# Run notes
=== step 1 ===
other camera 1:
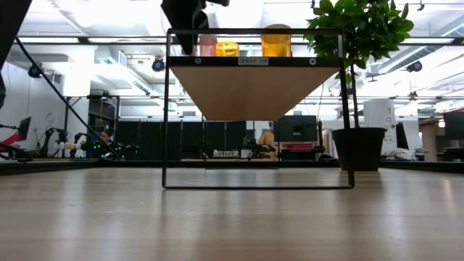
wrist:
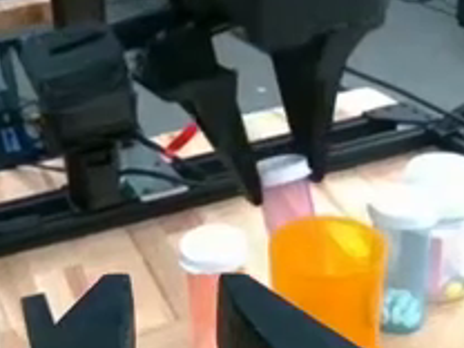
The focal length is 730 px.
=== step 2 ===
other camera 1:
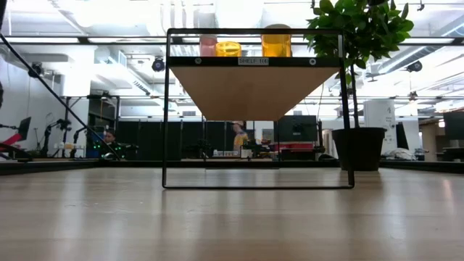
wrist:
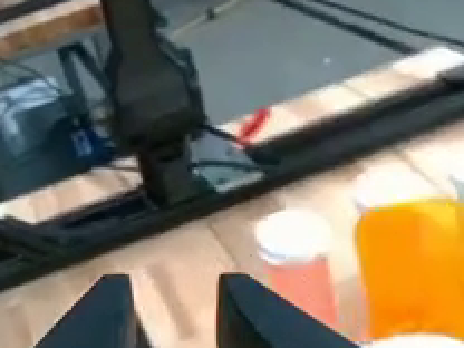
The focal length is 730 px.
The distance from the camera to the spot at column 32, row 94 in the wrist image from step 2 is 284.3 centimetres.
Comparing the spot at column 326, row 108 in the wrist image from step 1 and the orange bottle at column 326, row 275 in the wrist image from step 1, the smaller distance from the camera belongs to the orange bottle at column 326, row 275 in the wrist image from step 1.
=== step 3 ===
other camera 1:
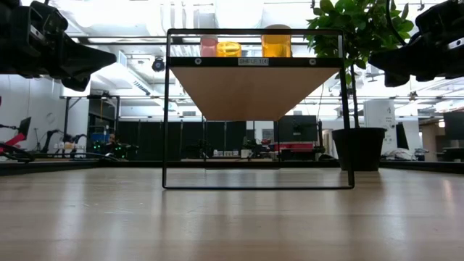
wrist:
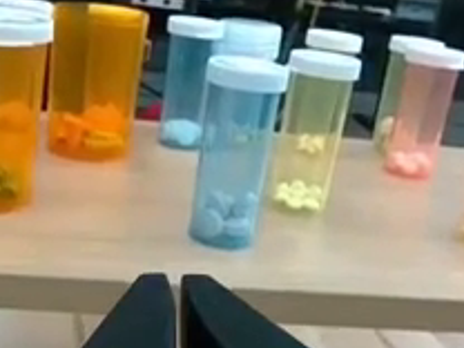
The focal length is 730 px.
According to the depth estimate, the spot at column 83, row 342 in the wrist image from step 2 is 7.8 centimetres from the camera.
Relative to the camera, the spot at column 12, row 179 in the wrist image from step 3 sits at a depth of 25.0 centimetres.
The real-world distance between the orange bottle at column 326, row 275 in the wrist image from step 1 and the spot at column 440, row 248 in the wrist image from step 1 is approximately 8.2 centimetres.
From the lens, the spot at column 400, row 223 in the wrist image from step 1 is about 30.6 centimetres away.
